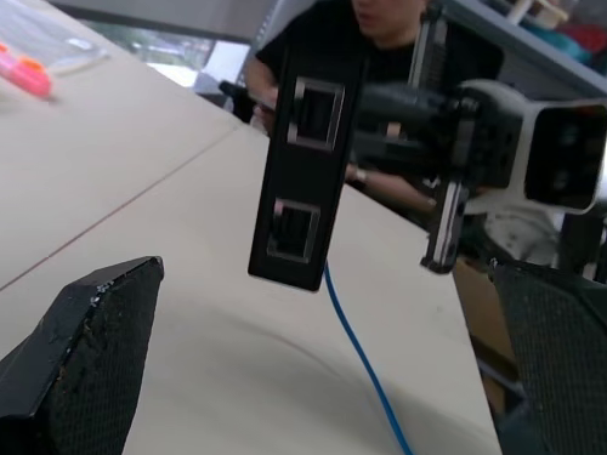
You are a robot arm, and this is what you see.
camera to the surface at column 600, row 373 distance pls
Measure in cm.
6.9

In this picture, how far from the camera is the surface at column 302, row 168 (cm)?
13.9

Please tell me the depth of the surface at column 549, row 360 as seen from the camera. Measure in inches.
3.2

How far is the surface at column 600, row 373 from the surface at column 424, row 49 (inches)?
7.4

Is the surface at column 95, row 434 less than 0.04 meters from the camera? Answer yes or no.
no

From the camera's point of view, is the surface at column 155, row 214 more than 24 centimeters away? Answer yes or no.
yes

